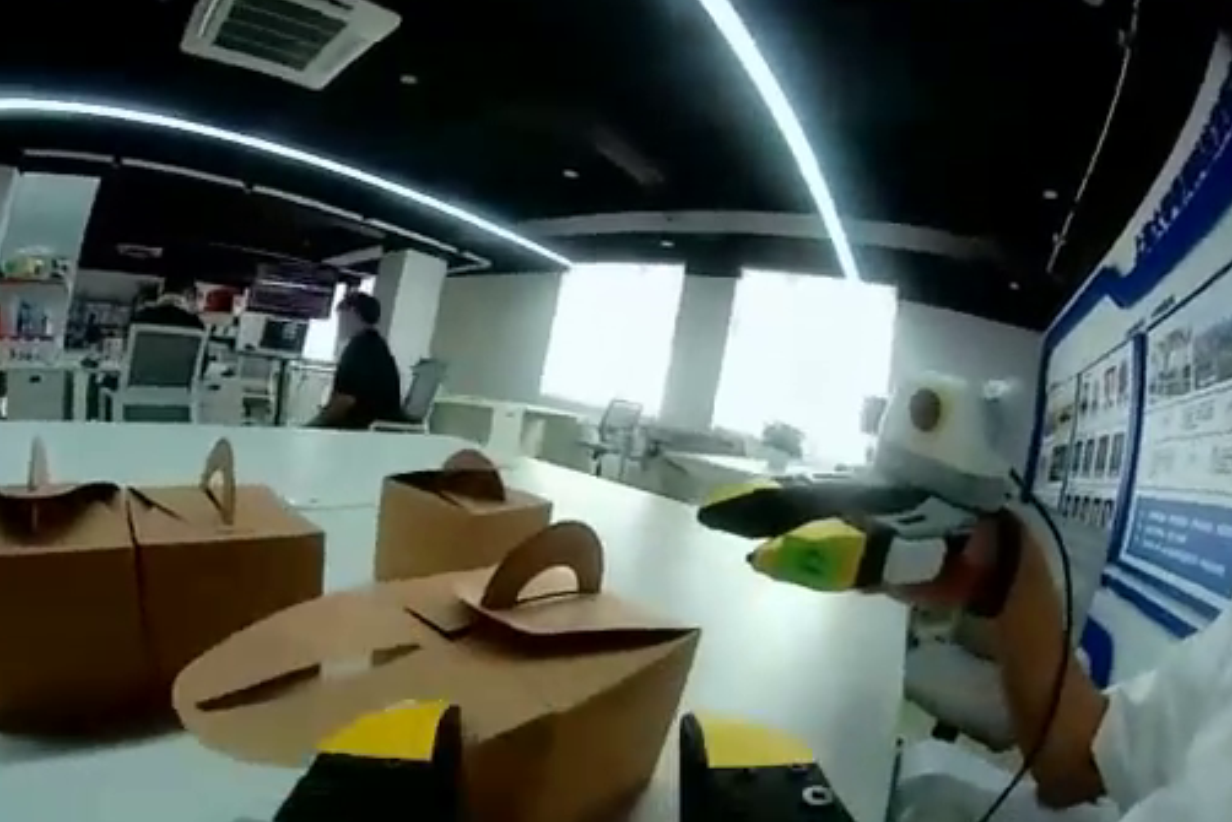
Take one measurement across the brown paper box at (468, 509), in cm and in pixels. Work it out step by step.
Actual size ≈ 12.7 cm
Endpoints: (378, 523), (543, 498)
Size in pixels = √((543 − 378)² + (523 − 498)²) = 167 px
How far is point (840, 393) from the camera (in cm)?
397.6
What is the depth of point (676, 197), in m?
3.72
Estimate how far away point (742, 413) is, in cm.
449.2
